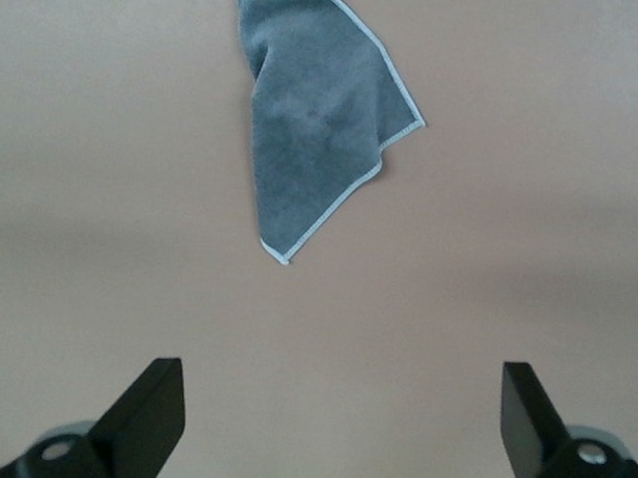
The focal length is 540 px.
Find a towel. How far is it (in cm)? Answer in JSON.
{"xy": [331, 100], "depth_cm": 54.7}
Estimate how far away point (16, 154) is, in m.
0.56
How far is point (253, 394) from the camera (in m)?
0.62
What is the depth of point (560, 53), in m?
0.54
